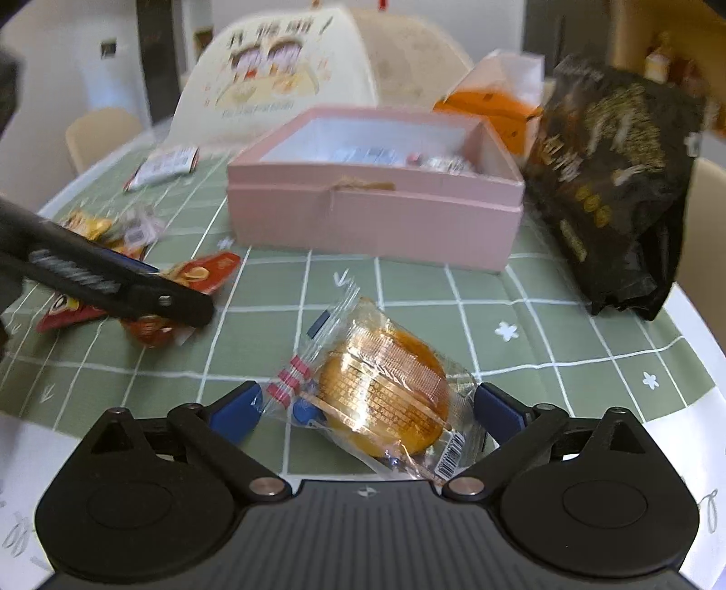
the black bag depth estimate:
6.6 in
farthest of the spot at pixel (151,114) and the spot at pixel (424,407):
The spot at pixel (151,114)
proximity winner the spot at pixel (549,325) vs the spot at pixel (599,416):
The spot at pixel (599,416)
